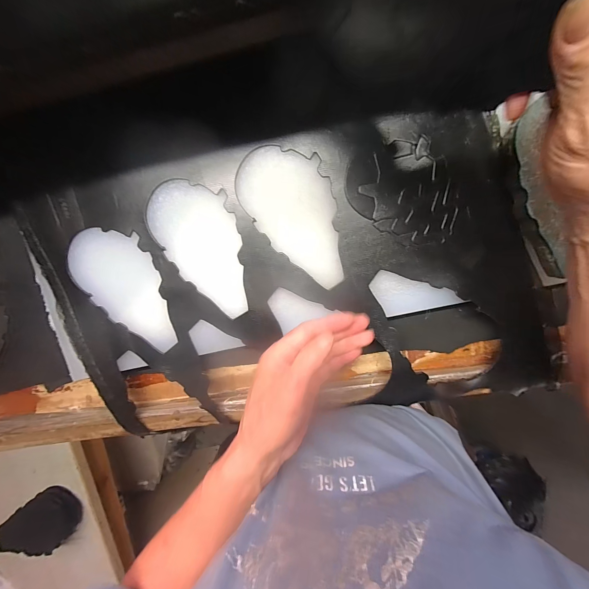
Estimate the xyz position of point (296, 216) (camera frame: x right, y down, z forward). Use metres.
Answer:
(0.002, -0.091, 0.313)

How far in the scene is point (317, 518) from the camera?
0.708ft

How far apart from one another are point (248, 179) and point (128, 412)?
0.337 m

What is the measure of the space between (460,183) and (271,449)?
0.326 meters

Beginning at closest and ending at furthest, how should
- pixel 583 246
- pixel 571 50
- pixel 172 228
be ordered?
pixel 571 50 → pixel 583 246 → pixel 172 228

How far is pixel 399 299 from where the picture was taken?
0.319 m

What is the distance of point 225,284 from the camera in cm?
33.0

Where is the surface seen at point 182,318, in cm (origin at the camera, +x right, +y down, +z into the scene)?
(-14.0, 3.0, 33.6)

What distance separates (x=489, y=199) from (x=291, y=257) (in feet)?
0.748

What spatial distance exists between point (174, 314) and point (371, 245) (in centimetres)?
25.4

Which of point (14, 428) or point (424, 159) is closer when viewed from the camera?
point (424, 159)

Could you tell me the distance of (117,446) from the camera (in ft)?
3.637

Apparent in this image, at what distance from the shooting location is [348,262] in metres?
0.315

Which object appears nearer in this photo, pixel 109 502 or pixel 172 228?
pixel 172 228

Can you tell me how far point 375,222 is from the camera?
1.012 feet

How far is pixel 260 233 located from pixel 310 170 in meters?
0.091

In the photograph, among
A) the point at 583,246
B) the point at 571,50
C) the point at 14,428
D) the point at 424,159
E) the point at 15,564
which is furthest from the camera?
the point at 15,564

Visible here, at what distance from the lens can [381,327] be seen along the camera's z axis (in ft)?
1.050

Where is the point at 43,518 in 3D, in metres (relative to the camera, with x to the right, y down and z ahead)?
(-0.584, 0.521, 0.625)

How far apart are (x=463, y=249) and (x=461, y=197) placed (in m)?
0.057

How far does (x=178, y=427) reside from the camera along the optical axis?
1.218ft

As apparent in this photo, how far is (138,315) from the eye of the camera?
13.43 inches
